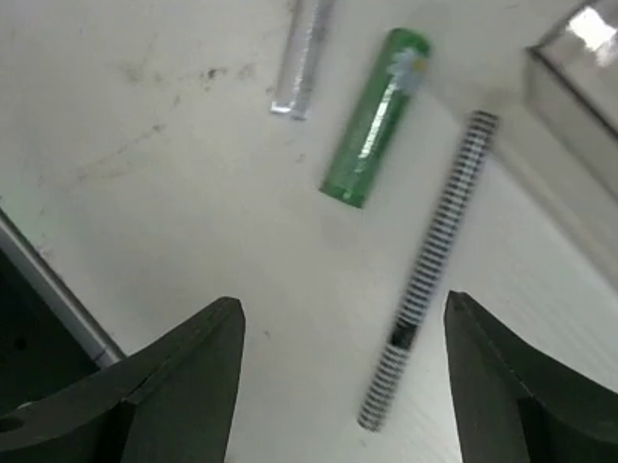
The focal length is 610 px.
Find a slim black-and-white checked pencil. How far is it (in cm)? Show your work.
Position in the image: (428, 267)
Edges: (367, 428), (487, 113)
Size in the image = sqrt((487 - 367)**2 + (428 - 113)**2) = 337 px
Physical size ~ 13.0 cm
Distance = focal length * physical size / size in the image = 610 * 13.0 / 337 = 23.5 cm
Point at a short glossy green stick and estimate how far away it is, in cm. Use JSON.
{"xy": [374, 116], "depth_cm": 23.2}
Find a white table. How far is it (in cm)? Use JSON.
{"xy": [99, 11], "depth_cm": 26.7}
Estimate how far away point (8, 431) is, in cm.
7.1
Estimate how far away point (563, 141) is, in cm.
22.6
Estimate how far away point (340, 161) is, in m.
0.236
